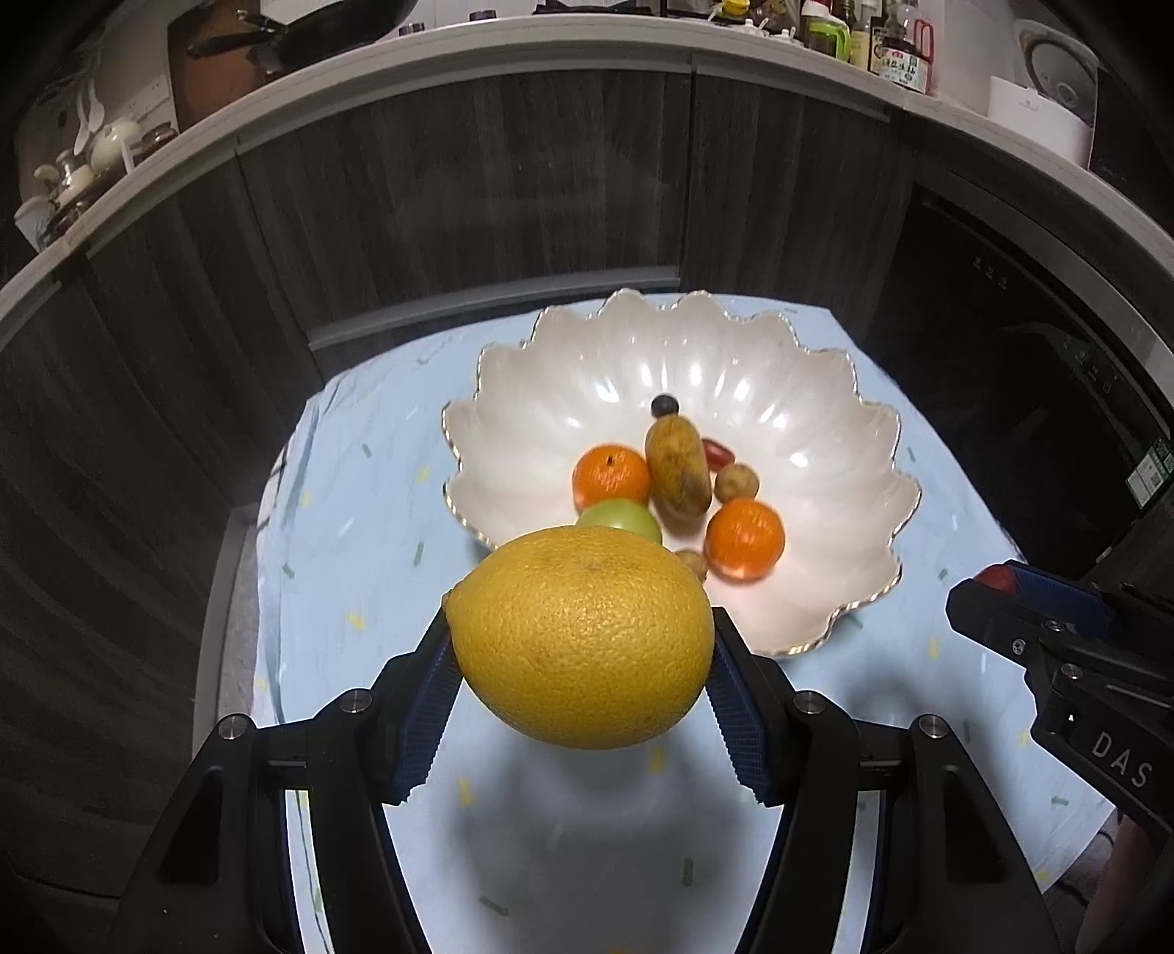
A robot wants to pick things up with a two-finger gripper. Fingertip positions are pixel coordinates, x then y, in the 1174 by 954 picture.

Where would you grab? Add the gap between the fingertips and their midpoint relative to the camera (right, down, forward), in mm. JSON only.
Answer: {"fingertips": [[690, 527], [787, 580]], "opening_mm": 67, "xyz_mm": [92, 31, 252]}

